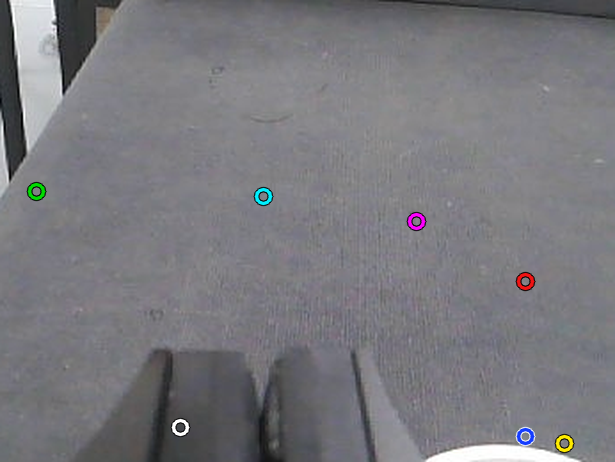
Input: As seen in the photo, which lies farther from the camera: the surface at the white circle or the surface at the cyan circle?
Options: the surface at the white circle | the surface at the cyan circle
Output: the surface at the cyan circle
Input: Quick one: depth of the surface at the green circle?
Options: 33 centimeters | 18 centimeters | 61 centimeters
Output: 61 centimeters
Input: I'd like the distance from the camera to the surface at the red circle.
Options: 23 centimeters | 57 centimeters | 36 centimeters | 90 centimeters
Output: 57 centimeters
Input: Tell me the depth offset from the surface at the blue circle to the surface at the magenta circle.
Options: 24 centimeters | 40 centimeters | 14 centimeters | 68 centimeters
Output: 14 centimeters
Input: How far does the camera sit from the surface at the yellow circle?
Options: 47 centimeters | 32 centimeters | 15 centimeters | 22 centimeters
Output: 47 centimeters
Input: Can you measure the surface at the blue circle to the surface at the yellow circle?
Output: 2 centimeters
